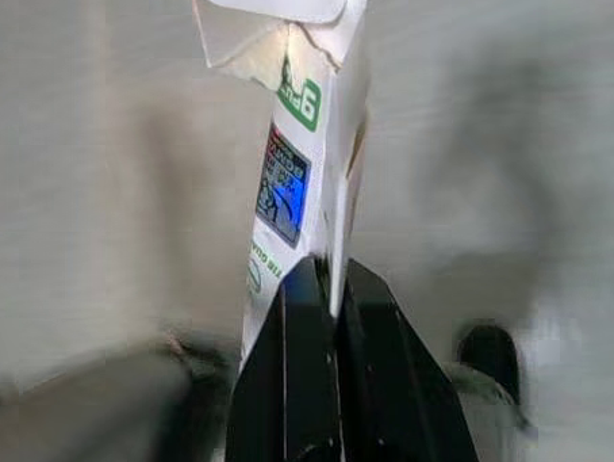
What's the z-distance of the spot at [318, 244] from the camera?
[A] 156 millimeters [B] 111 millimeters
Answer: [B] 111 millimeters
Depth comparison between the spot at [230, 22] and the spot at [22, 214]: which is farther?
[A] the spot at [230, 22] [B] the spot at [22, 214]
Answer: [B] the spot at [22, 214]
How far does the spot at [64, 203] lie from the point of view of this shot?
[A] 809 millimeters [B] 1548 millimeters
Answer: [A] 809 millimeters
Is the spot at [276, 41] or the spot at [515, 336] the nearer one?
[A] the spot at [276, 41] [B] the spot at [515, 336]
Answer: [A] the spot at [276, 41]
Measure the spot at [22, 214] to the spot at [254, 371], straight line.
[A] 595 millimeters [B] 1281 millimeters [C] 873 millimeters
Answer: [C] 873 millimeters
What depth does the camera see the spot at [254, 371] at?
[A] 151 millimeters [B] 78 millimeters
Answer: [B] 78 millimeters
